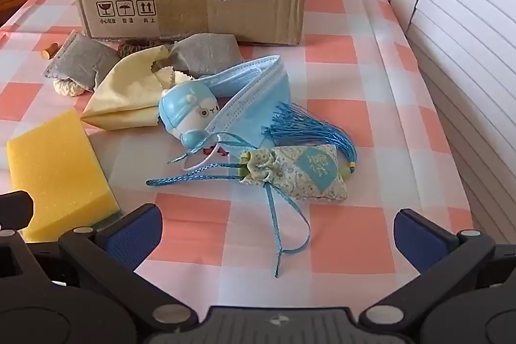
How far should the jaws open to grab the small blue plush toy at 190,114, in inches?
1.7 in.
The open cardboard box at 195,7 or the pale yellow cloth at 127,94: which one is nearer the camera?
The pale yellow cloth.
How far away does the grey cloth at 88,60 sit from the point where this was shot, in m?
0.308 m.
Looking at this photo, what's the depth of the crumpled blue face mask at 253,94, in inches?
10.7 in.
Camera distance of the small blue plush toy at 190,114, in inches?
10.1 in.
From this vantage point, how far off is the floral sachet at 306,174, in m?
0.237 m.
